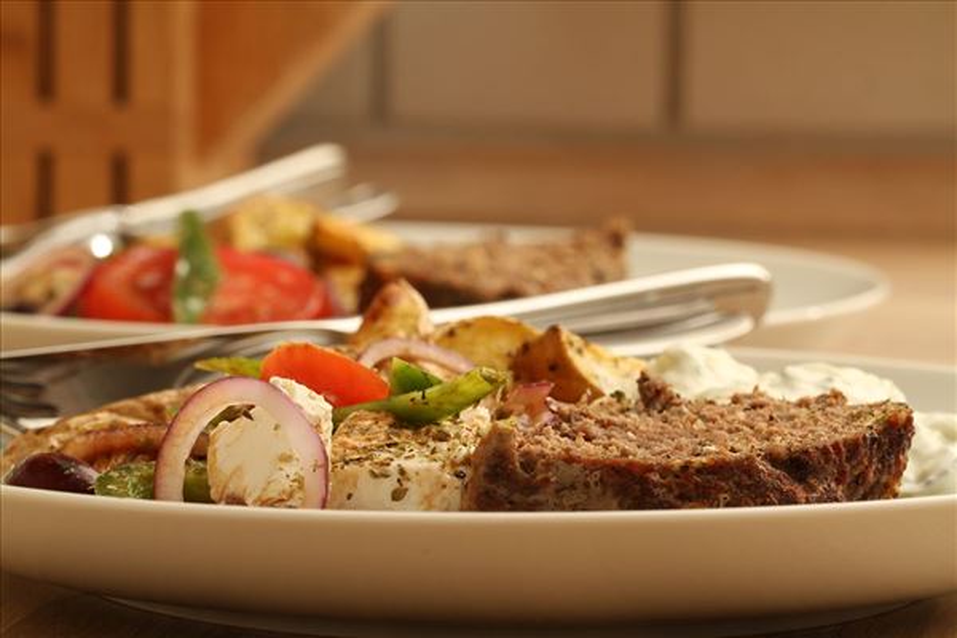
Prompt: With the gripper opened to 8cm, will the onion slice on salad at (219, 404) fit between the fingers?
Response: Yes

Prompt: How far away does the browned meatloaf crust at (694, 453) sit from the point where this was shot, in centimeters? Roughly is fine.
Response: Its depth is about 66cm.

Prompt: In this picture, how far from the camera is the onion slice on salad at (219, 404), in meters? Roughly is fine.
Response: The camera is 0.67m from the onion slice on salad at (219, 404).

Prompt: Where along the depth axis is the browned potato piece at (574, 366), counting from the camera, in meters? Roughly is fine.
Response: It's roughly 0.76m from the lens.

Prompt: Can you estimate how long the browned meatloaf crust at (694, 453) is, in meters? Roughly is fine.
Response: 0.09m, roughly.

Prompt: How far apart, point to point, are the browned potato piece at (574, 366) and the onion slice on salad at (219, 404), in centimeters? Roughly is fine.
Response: Approximately 12cm.

